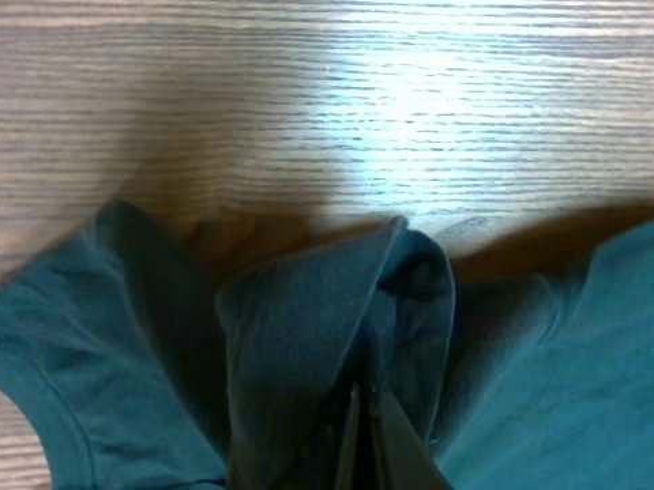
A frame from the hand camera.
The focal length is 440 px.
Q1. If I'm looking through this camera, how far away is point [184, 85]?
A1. Roughly 0.213 m from the viewpoint.

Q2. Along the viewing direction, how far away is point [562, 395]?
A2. That's 0.247 m.

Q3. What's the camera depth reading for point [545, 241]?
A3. About 0.237 m from the camera.

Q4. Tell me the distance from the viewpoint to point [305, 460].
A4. 0.061 m or so.

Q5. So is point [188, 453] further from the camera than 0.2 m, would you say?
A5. yes

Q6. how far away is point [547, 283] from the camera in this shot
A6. Around 0.228 m.

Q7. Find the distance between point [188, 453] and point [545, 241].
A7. approx 0.231 m

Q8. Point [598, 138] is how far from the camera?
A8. About 0.222 m from the camera.

